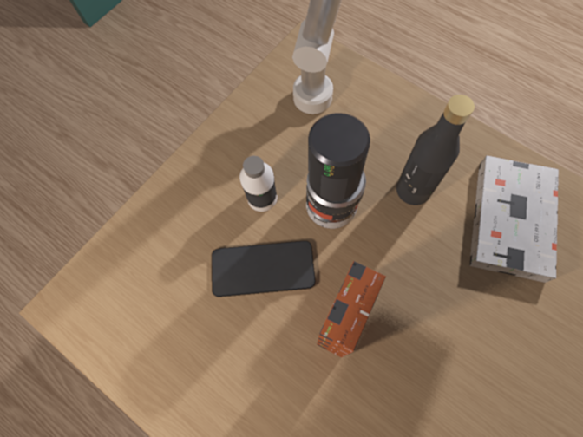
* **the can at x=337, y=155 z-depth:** 47.2 centimetres
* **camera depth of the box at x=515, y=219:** 62.9 centimetres
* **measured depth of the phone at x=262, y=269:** 64.0 centimetres
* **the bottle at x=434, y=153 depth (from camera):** 53.5 centimetres
